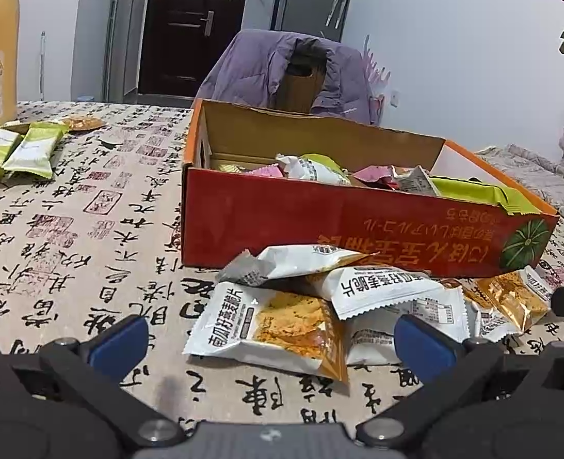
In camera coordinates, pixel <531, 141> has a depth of 100.6 centimeters.
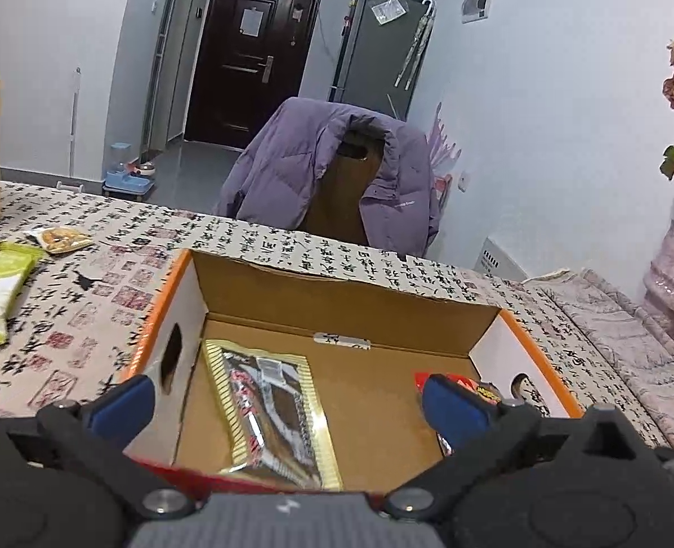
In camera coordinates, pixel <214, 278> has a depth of 37.5 centimeters.
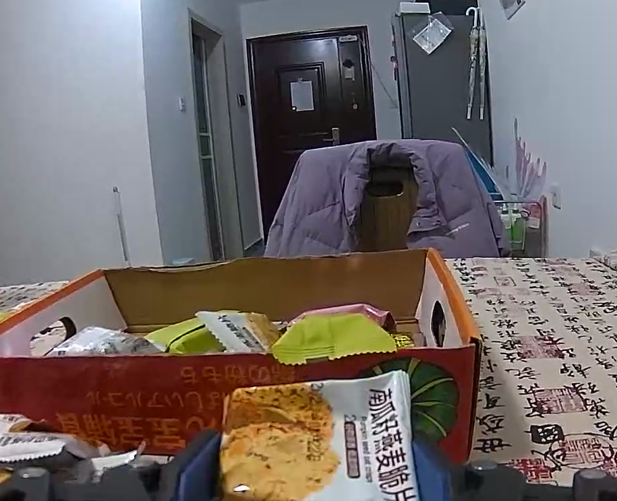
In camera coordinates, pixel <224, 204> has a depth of 417.1 centimeters.
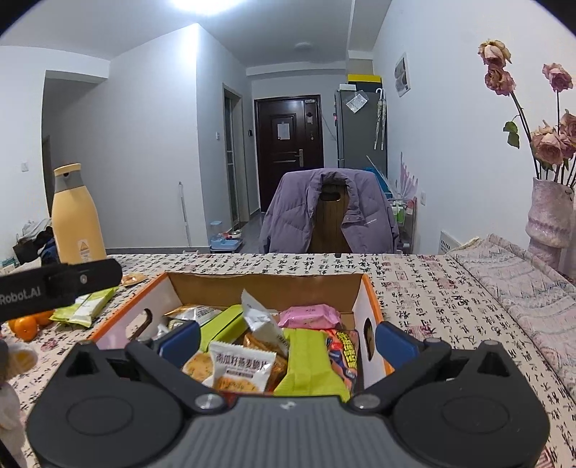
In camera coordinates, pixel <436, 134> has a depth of 133.7 centimeters.
